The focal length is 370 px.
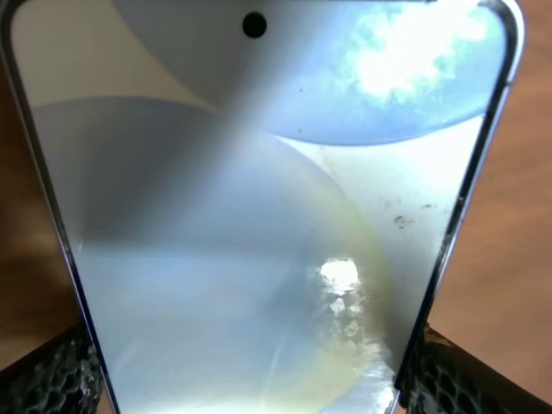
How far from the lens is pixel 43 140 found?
0.201 feet

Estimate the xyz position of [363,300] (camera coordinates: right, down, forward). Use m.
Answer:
(0.018, 0.020, 0.079)

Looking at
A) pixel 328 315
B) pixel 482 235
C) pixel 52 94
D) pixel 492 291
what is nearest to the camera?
pixel 52 94

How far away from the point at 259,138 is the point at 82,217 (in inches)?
1.46

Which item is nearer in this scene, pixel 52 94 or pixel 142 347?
pixel 52 94

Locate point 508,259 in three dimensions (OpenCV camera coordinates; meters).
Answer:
(0.084, 0.019, 0.138)

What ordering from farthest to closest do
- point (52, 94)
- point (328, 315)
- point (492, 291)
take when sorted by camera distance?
point (492, 291), point (328, 315), point (52, 94)

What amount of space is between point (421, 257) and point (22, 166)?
80mm

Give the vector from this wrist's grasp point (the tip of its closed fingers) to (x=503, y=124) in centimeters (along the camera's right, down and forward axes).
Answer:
(6.7, -5.6, 0.9)

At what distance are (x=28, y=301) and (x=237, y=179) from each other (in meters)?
0.062

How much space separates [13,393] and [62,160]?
0.130ft

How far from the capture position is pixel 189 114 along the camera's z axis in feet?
0.198

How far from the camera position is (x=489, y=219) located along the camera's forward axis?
12.3 cm

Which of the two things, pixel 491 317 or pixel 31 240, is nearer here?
pixel 31 240

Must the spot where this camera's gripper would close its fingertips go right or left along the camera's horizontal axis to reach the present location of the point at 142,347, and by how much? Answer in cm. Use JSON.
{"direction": "left", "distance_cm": 2.5}

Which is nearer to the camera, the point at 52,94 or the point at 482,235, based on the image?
the point at 52,94

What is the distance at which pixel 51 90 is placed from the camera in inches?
2.28

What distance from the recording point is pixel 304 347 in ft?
0.282

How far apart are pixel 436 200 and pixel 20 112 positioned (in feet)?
0.239

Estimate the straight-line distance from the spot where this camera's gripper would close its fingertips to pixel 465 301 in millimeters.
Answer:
91

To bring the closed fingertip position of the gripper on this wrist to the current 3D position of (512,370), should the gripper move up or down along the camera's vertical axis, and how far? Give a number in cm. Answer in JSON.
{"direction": "down", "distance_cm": 4.7}

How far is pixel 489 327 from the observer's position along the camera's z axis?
16.0cm

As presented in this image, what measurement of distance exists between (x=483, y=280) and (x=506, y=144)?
56 mm

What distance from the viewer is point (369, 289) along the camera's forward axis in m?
0.078

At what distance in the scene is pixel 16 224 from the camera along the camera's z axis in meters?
0.075

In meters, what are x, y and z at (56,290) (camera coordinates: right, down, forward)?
(-0.052, 0.020, 0.086)

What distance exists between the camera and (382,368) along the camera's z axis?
0.088 meters
